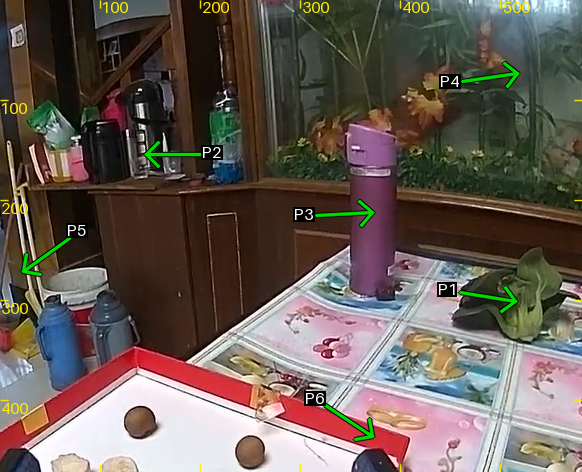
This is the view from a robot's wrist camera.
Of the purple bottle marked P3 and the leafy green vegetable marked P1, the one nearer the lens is the leafy green vegetable.
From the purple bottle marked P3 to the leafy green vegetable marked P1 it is 8 inches.
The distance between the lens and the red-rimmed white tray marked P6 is 13 inches.
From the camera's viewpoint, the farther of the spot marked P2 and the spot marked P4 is the spot marked P2.
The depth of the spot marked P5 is 78 inches.
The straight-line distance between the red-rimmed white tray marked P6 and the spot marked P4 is 49 inches.
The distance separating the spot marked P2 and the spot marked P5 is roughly 32 inches.
